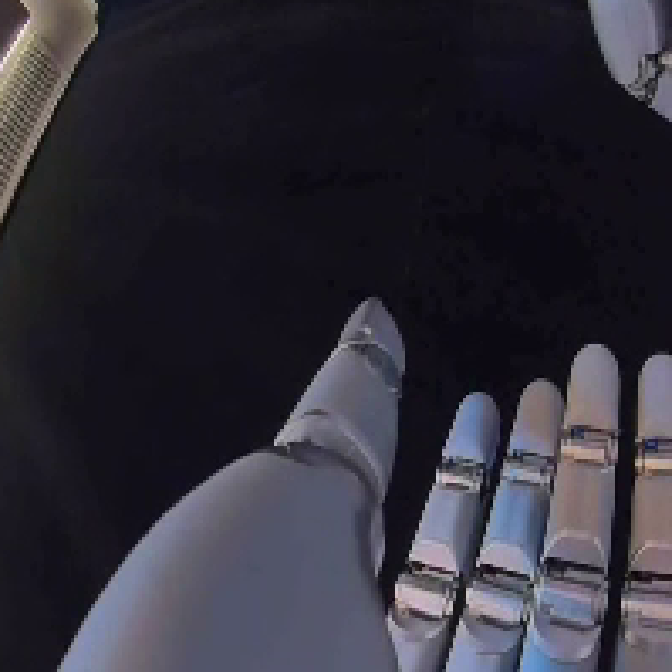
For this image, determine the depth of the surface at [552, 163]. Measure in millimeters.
That's 570 mm.
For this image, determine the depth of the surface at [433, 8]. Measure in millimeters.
That's 781 mm.
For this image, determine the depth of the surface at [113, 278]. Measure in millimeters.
That's 814 mm.
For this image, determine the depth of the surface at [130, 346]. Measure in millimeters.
That's 723 mm.
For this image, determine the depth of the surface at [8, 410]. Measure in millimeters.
That's 819 mm.
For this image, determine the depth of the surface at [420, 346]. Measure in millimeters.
That's 533 mm.
